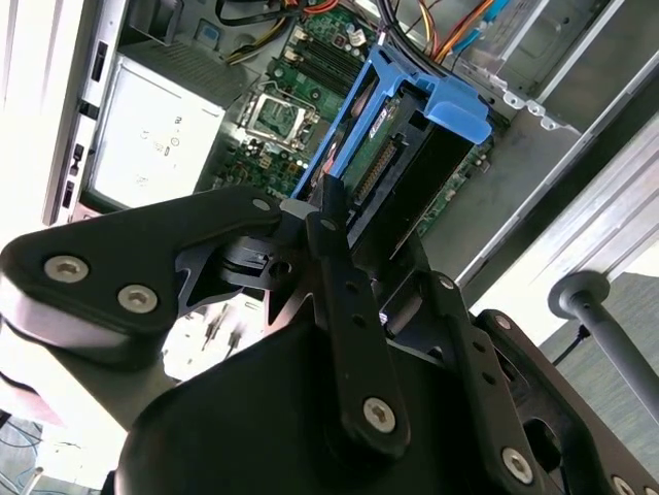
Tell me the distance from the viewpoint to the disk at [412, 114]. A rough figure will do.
~13 centimetres
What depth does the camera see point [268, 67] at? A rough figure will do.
~41 centimetres
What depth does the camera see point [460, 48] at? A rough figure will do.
~35 centimetres
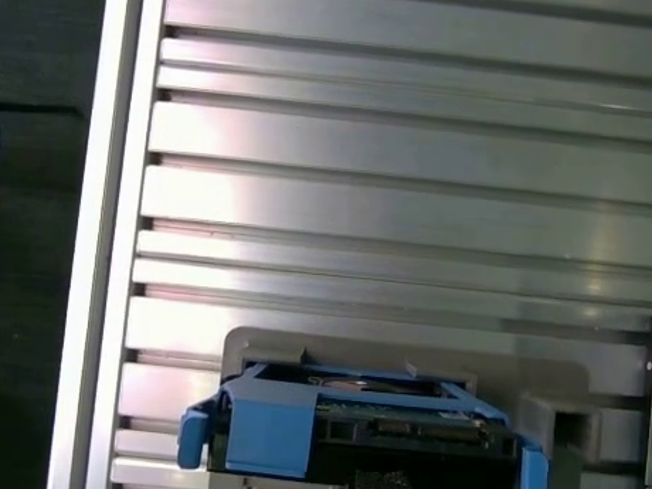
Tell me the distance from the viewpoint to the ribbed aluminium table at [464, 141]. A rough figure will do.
~34 centimetres
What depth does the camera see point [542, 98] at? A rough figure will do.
~34 centimetres
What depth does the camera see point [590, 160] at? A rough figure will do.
~34 centimetres
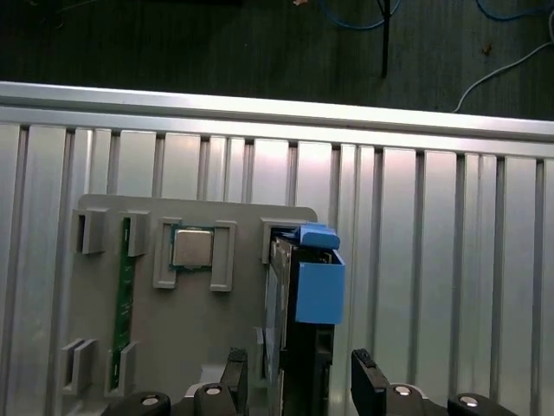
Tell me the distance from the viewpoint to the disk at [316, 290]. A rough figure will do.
~15 centimetres
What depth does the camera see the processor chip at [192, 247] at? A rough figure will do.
~28 centimetres
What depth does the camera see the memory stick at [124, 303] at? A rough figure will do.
~27 centimetres
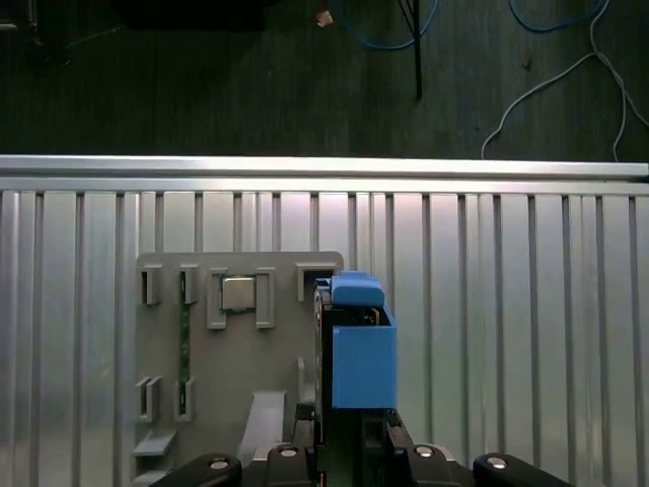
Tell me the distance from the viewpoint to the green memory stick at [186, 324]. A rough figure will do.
~39 centimetres
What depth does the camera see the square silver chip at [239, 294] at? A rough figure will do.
~39 centimetres
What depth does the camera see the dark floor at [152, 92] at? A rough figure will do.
~121 centimetres
